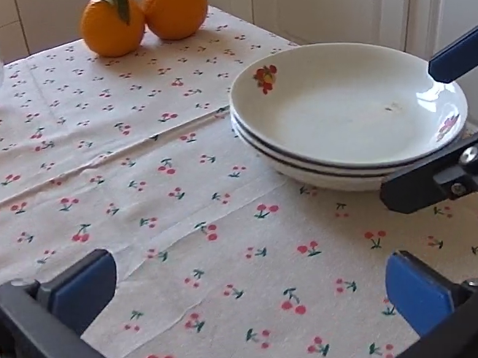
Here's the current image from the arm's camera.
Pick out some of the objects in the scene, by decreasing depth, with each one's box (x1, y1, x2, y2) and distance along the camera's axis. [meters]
white plate: [230, 44, 468, 169]; 0.396 m
white plate: [233, 121, 385, 192]; 0.283 m

